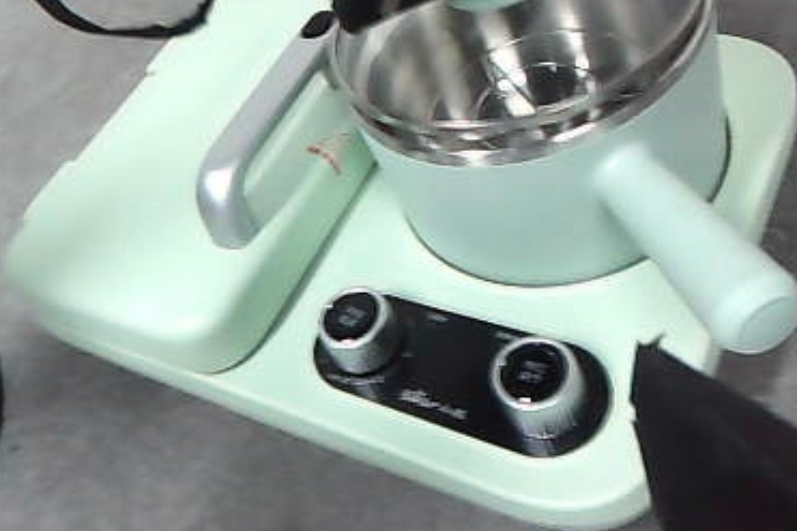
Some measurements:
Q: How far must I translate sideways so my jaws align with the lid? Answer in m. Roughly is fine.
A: In the left-right direction, the lid is displaced from the claw by 0.07 metres to the right.
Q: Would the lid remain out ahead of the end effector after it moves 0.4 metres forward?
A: No
